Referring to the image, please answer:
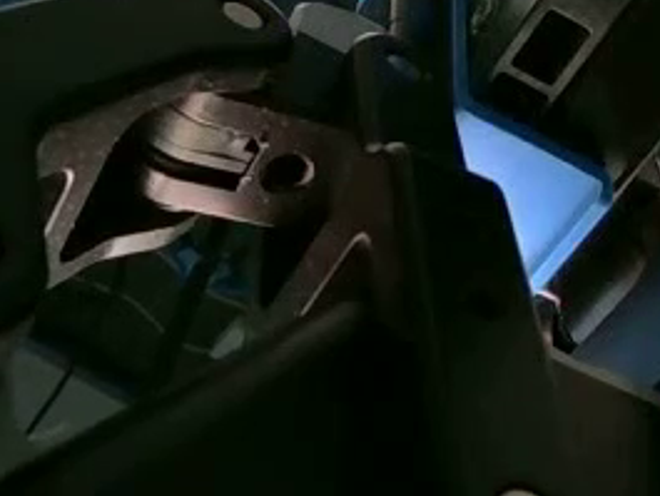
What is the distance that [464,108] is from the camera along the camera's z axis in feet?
0.414

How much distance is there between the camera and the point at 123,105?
0.095 metres

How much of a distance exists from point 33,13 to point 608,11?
70mm

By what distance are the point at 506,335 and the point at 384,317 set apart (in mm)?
10

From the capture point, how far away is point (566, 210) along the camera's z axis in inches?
5.22

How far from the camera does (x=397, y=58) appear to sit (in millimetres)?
116

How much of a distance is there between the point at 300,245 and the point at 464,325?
3.7 cm

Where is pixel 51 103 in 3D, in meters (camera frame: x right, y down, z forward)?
(-0.024, -0.013, 0.087)

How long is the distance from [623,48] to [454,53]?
2.3cm

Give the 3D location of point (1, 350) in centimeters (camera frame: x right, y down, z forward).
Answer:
(-2.3, 0.7, 7.2)

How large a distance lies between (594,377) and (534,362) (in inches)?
0.58

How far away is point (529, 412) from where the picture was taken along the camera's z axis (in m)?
0.078

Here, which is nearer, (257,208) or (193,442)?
(193,442)

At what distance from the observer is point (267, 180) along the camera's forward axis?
0.114m

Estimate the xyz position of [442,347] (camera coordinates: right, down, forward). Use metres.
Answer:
(0.009, 0.008, 0.079)

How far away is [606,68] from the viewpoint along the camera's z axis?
0.125 m

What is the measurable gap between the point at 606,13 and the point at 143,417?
0.081 m

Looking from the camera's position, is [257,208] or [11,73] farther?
[257,208]

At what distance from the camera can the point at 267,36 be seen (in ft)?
0.359

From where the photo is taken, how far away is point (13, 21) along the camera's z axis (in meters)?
0.092
